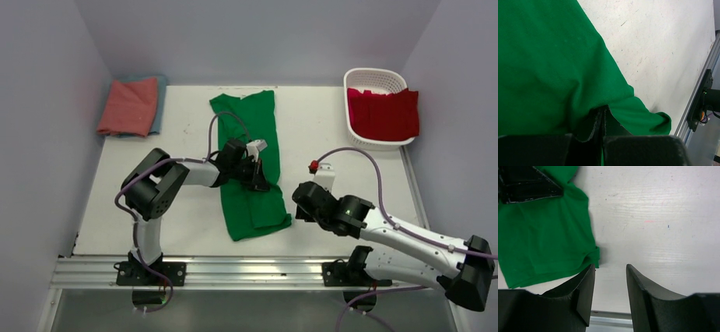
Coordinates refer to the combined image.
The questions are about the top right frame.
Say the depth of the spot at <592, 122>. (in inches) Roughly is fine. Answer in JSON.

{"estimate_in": 4}

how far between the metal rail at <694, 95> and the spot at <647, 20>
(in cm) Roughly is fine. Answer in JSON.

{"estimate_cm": 28}

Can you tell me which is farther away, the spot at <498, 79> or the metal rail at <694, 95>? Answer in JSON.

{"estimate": "metal rail at <694, 95>"}

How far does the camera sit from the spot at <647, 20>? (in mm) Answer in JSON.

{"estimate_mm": 196}

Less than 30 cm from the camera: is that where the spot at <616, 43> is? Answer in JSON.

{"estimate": true}

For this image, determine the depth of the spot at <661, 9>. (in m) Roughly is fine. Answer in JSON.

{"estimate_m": 0.22}

